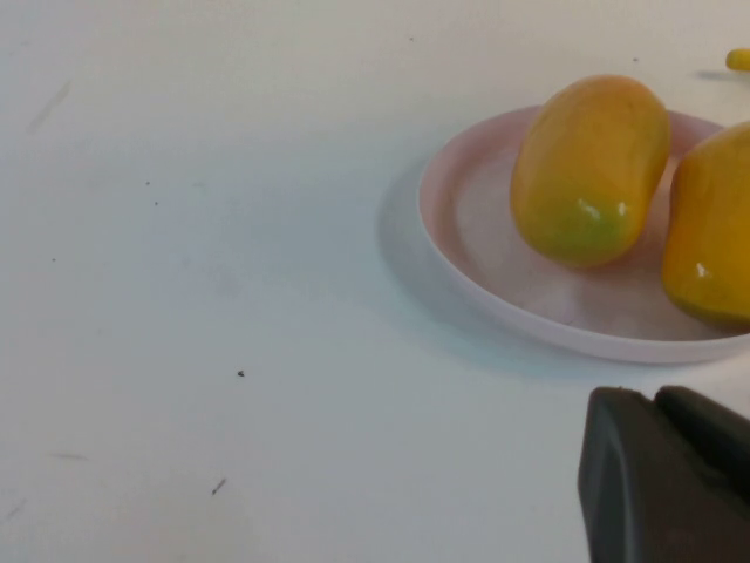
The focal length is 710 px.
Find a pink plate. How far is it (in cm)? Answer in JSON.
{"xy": [611, 311], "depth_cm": 30.6}
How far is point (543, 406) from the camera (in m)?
0.272
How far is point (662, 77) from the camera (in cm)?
47.5
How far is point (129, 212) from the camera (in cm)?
37.1
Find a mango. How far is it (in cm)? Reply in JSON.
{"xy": [594, 147], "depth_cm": 28.9}
